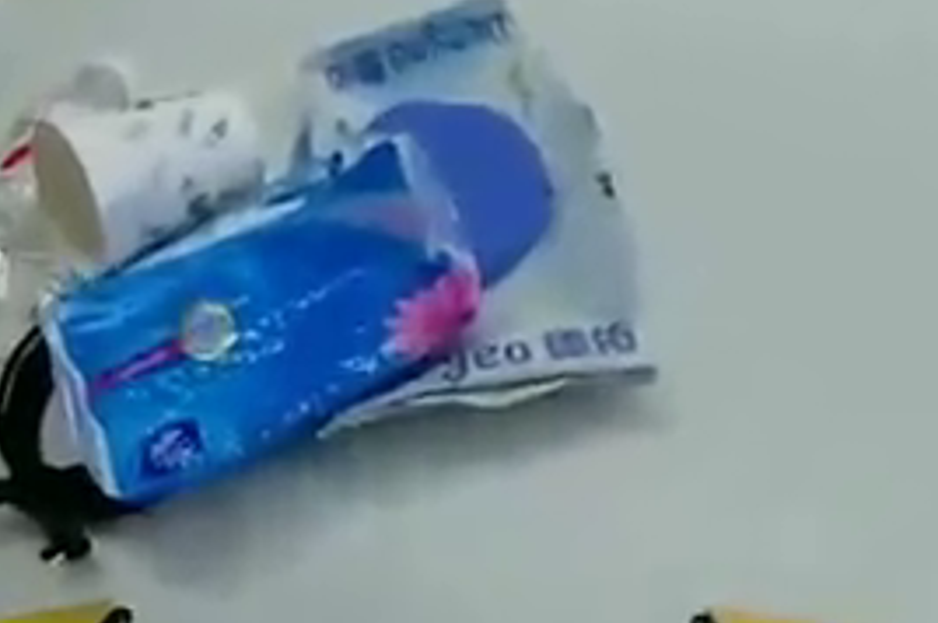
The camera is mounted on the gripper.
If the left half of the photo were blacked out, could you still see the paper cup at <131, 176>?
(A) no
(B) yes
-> (A)
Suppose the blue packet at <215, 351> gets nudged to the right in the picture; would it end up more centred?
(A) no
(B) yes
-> (B)
